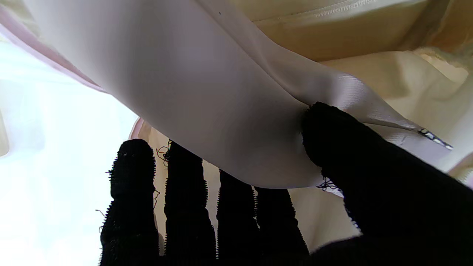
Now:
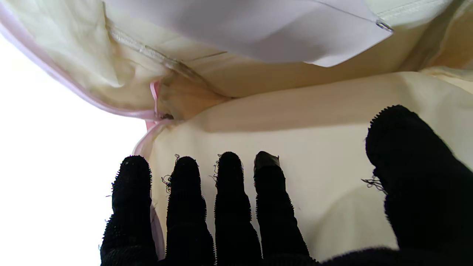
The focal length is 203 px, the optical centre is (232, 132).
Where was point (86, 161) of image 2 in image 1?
[94, 132]
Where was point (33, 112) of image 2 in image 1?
[38, 86]
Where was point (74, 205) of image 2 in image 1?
[87, 172]
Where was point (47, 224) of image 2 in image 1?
[65, 188]
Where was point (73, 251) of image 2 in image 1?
[91, 211]
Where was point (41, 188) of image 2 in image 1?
[55, 158]
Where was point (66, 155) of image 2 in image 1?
[74, 127]
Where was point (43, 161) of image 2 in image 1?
[54, 133]
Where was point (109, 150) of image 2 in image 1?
[115, 121]
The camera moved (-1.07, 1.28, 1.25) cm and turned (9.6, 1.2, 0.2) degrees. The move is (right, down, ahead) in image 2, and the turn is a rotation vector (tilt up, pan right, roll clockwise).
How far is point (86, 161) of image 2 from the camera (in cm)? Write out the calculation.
Same point in image 1: (94, 132)
Lens distortion: small
Corrected for the turn = (94, 132) rotated by (-9.6, -1.2, -0.2) degrees = (86, 167)
Parallax in y = 167 - 161 = 6 px, too small to triangulate
Depth ~ 39.7 cm
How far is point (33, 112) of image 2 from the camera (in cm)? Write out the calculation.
Same point in image 1: (38, 86)
Lens distortion: small
Corrected for the turn = (38, 86) rotated by (-9.6, -1.2, -0.2) degrees = (34, 121)
Parallax in y = 121 - 112 = 9 px, too small to triangulate
Depth ~ 32.8 cm
